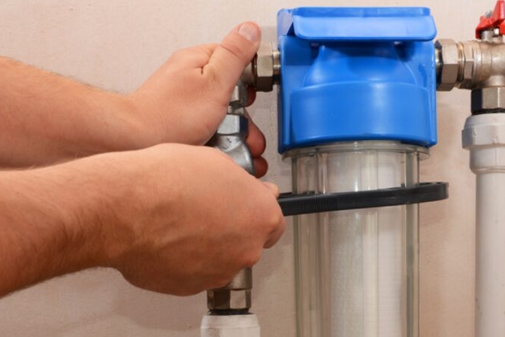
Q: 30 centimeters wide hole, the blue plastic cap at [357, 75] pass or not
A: Yes.
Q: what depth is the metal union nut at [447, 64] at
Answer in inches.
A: Depth: 28.5 inches.
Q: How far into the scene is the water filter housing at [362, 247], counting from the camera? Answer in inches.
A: 27.9 inches or so.
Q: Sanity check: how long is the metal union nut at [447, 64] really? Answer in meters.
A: Estimated 0.036 meters.
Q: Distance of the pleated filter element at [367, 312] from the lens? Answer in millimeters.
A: I'd estimate 707 millimeters.
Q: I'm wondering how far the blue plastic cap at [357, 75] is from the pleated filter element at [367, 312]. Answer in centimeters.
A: About 16.3 centimeters, straight-line.
